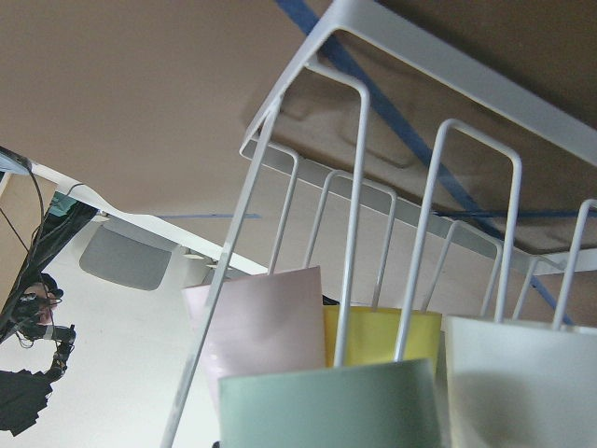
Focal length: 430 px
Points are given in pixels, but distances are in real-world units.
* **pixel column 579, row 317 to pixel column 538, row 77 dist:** 39.1 centimetres.
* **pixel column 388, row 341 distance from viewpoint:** 22.8 centimetres.
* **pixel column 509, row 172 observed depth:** 21.8 centimetres.
